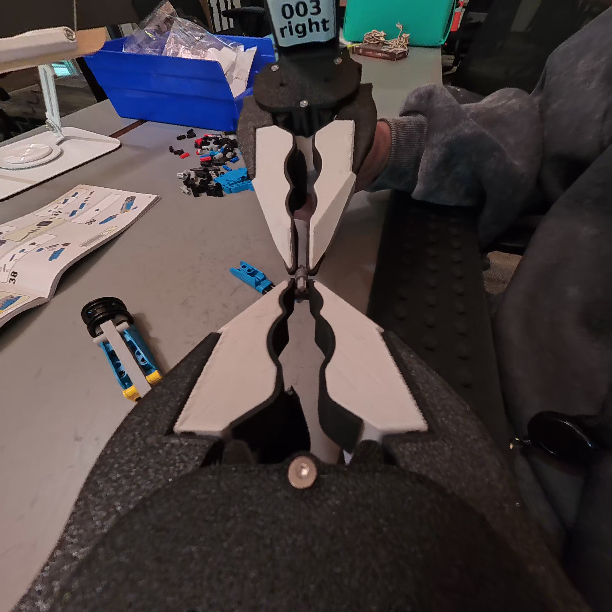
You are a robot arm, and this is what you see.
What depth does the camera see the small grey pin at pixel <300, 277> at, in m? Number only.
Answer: 0.142
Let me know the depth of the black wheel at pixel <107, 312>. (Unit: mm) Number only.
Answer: 202
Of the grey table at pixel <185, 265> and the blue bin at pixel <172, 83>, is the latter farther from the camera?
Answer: Yes
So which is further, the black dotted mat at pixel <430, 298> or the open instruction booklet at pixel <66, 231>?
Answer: open instruction booklet
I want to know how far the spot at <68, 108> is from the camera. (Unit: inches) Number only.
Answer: 93.9
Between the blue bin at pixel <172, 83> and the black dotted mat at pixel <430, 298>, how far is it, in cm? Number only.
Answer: 55.2
